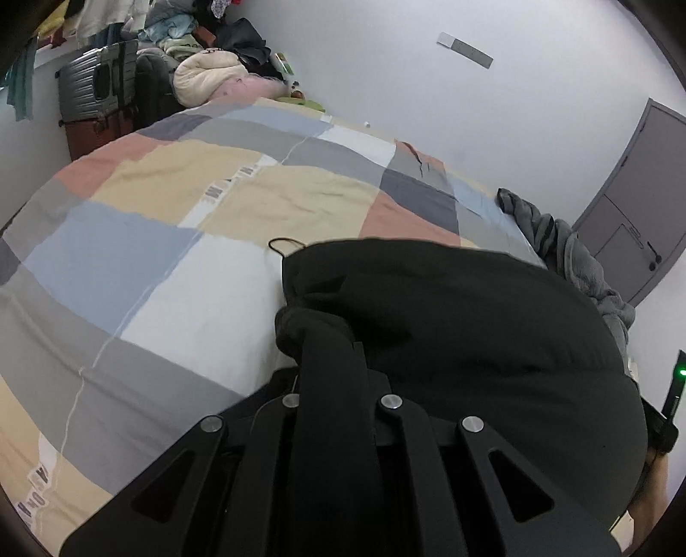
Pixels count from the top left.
Kindly provide the distance between the spot at (414, 76) and the black garment near (450, 321). Answer in meters. No need to be exact. Reply in plain English.

The actual distance between the spot at (414, 76) and the black garment near (450, 321) is close to 1.63 metres.

Length of the straight line joining the spot at (403, 66) and the spot at (362, 315)? Answer in meters. No need to be exact. Reply in plain English.

In the real scene, the spot at (403, 66) and the spot at (362, 315) are separated by 1.64 metres, point to point.

Where in the image do you see the bed, and how far from the camera (in meters)?

(142, 257), 0.23 metres

How far does the spot at (473, 115) lie from the point of view of this shot? Answer in meters. No need to be exact. Reply in plain English.

The spot at (473, 115) is at a depth of 1.21 metres.

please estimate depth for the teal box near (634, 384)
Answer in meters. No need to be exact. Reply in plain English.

This photo doesn't show any teal box.

